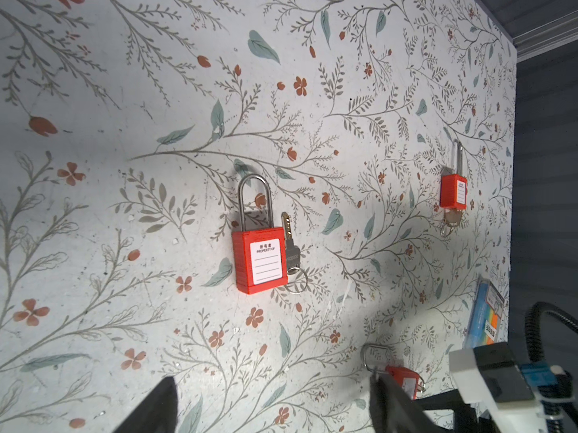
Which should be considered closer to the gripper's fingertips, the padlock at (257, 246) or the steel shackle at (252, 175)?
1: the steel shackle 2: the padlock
2
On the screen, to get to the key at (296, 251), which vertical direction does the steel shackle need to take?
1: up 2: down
2
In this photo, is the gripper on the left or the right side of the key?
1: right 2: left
2
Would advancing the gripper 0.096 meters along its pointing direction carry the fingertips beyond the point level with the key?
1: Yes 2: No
2
